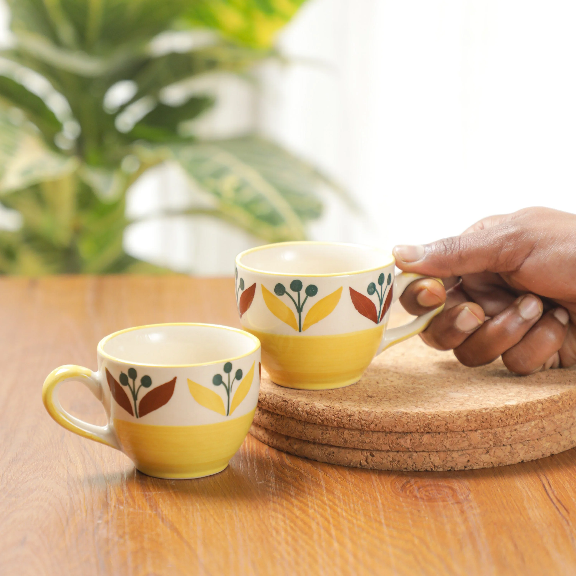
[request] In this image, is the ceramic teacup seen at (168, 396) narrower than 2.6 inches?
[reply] No
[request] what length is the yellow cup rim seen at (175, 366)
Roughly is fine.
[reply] close to 3 inches
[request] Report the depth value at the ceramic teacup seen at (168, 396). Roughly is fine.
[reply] 18 inches.
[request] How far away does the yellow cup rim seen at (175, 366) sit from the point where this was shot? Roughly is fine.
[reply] The yellow cup rim seen at (175, 366) sits about 18 inches away.
